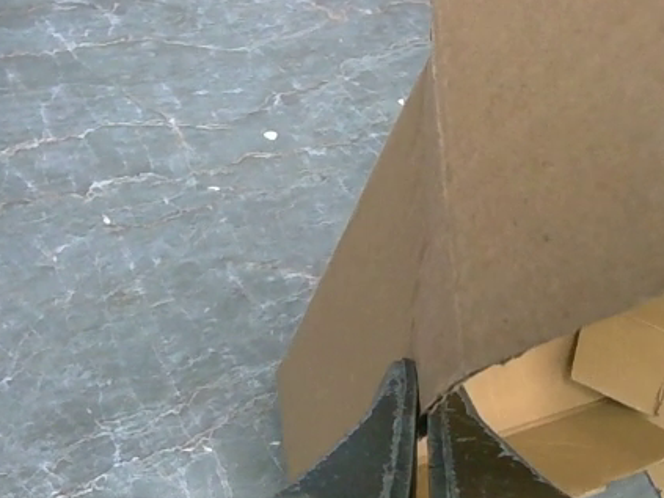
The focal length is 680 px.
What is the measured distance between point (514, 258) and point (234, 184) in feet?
1.013

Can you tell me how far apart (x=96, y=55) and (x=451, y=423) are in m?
0.400

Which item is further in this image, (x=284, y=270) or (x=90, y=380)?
(x=284, y=270)

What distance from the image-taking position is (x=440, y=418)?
0.104 meters

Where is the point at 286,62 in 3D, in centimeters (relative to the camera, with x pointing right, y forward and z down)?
(-2.8, 47.1, -12.4)

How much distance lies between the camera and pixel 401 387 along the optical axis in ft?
0.400

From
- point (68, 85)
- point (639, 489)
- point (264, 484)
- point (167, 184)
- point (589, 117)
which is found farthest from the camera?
point (68, 85)

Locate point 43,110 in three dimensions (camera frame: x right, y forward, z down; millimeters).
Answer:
(-158, 409, -76)

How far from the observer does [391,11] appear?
0.527 metres

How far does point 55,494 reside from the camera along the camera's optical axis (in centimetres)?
29.4

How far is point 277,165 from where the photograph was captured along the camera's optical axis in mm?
417

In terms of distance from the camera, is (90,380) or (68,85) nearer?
(90,380)

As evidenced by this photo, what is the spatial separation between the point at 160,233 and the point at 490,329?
0.290m

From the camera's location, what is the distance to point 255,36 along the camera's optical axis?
0.480m

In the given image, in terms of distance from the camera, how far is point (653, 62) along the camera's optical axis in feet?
0.294

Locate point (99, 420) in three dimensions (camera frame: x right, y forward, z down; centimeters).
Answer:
(-10.1, 31.4, 7.7)

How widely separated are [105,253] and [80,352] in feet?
0.184

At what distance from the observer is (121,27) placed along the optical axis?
1.510 ft

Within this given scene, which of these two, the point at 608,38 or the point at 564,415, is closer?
the point at 608,38

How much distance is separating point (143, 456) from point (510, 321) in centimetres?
24.3

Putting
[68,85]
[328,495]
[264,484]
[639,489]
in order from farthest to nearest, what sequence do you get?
[68,85]
[639,489]
[264,484]
[328,495]

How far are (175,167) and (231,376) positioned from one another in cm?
13.2

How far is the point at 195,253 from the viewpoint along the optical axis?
1.221 ft
